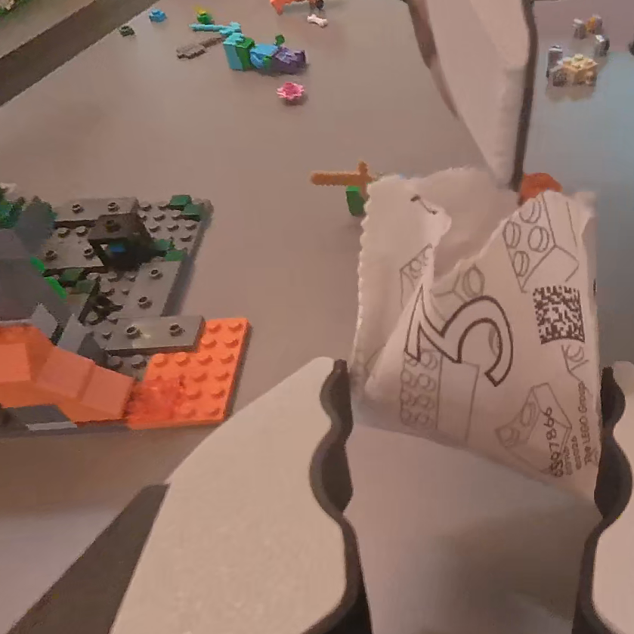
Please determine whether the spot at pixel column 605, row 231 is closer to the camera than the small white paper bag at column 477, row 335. No
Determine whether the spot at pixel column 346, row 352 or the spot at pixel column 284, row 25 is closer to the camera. spot at pixel column 346, row 352
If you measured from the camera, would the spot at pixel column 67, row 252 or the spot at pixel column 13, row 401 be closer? spot at pixel column 13, row 401
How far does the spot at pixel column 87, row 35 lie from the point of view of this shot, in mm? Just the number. 494
